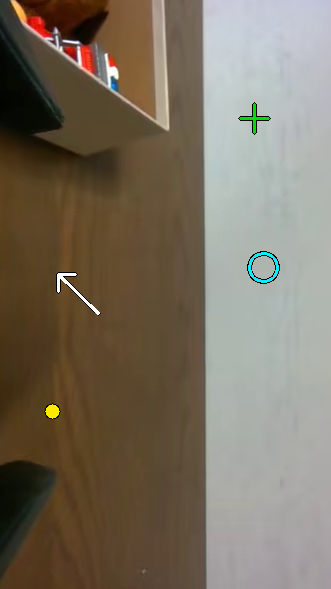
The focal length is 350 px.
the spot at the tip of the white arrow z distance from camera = 32.0 cm.
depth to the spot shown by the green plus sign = 57.9 cm.
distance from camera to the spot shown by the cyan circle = 56.2 cm.
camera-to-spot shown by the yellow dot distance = 31.1 cm.
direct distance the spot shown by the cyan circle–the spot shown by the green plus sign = 25.3 cm.
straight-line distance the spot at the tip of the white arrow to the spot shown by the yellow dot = 12.6 cm.
